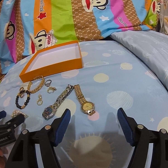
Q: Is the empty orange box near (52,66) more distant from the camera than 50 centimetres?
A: No.
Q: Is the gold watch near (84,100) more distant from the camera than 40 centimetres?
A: No.
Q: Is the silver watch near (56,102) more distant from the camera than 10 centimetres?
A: Yes.
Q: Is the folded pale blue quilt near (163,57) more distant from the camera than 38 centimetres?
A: No.
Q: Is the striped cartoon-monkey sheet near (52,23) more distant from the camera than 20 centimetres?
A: Yes.
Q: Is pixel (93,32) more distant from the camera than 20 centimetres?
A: Yes.
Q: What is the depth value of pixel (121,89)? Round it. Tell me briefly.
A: Maybe 16 centimetres.
